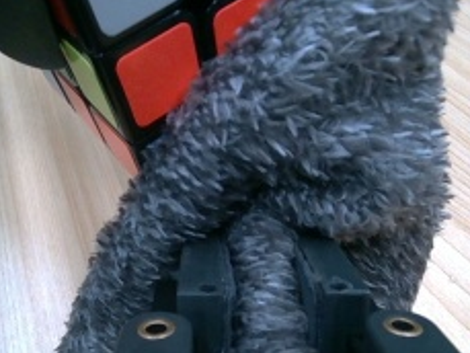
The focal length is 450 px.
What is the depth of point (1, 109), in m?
0.268
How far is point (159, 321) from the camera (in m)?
0.071
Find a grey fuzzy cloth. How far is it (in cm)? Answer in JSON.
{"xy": [296, 171], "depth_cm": 9.0}
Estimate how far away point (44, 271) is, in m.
0.198
